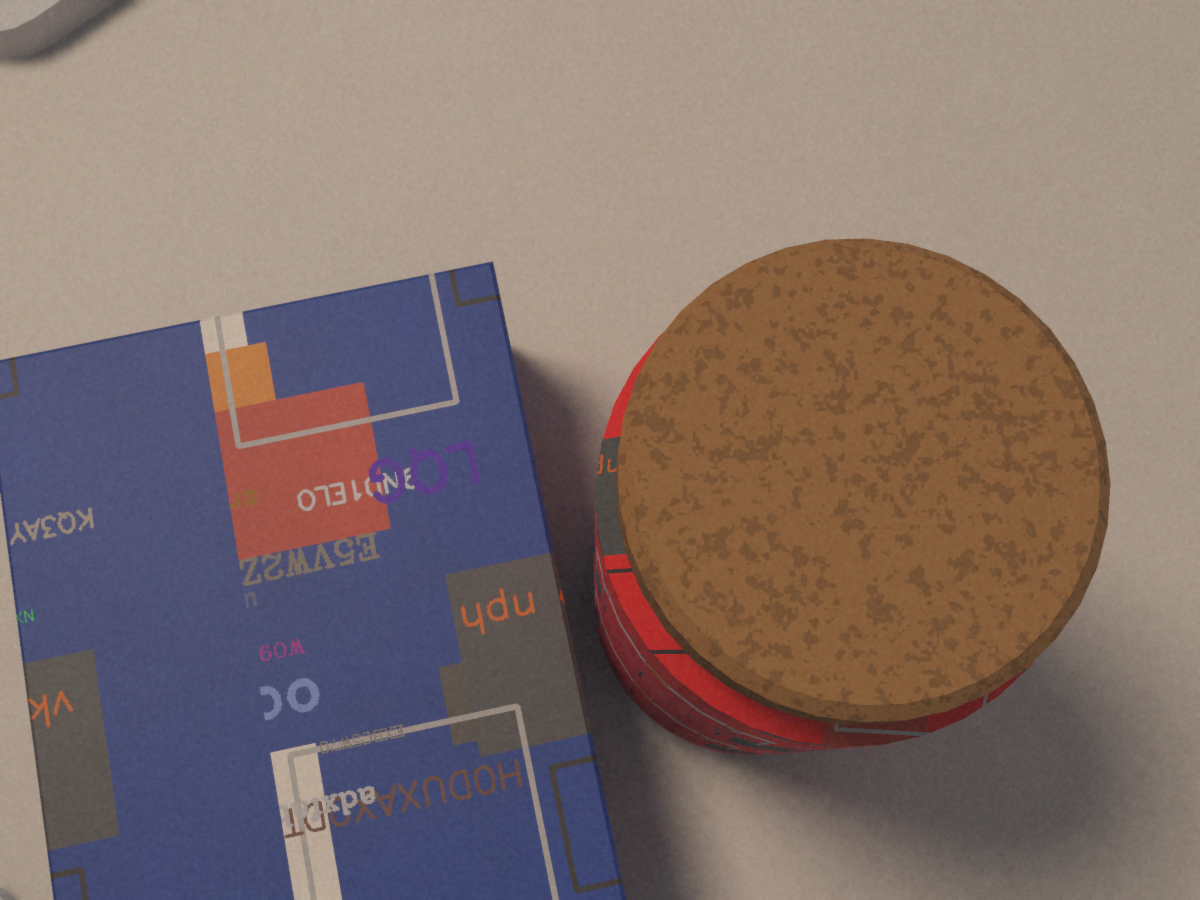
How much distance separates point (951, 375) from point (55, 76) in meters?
0.26

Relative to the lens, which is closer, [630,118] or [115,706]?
[115,706]

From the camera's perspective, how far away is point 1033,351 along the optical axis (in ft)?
0.64

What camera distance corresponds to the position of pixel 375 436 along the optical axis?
0.938 ft

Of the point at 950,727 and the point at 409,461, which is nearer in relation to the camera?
the point at 409,461

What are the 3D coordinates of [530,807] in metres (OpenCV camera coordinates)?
(-0.013, 0.065, 0.271)

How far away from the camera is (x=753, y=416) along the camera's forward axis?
0.633 feet

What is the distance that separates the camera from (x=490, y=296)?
0.958 ft

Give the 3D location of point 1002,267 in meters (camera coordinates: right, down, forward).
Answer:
(0.097, -0.044, 0.357)

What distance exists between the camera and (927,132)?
14.34 inches

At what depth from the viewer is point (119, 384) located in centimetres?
28.8

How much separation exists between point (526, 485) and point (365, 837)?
0.233 ft

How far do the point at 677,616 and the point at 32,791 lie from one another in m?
0.20

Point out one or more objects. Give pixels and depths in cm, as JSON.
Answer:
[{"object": "jar", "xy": [843, 502], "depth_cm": 19.1}]

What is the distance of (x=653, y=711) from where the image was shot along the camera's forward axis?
0.991 ft

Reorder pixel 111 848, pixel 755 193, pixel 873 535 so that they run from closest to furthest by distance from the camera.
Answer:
pixel 873 535
pixel 111 848
pixel 755 193

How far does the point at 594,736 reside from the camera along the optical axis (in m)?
0.33

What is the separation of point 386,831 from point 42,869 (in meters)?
0.10
